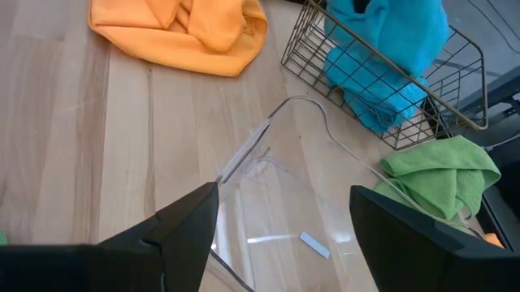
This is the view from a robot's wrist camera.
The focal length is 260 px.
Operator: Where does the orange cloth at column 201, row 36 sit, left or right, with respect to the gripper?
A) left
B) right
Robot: A
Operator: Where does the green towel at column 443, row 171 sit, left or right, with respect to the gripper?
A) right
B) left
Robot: A
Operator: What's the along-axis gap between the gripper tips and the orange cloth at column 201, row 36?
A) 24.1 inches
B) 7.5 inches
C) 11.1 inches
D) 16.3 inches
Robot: C
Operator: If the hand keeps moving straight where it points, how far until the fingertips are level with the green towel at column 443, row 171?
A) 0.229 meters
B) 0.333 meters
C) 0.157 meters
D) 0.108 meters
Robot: A
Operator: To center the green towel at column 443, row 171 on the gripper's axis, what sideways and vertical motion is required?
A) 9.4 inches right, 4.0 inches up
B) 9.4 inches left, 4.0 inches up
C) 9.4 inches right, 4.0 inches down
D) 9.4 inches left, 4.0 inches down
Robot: C
